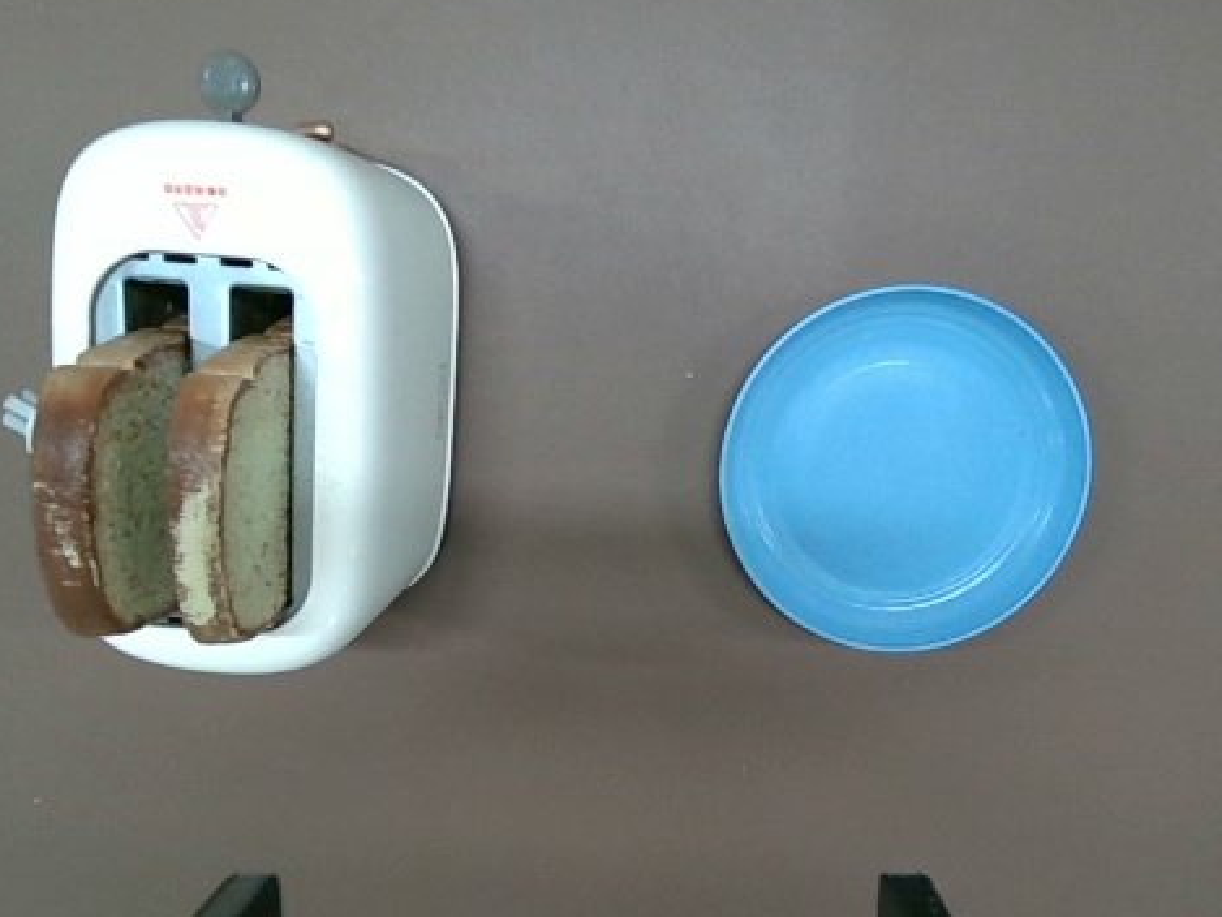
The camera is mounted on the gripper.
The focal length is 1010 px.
Prompt: Pushing the white toaster rightward: does that bring it nearer the image centre?
Response: yes

Prompt: Ignoring the half of the frame that the white toaster is in, which half remains to look at, right or left?
Response: right

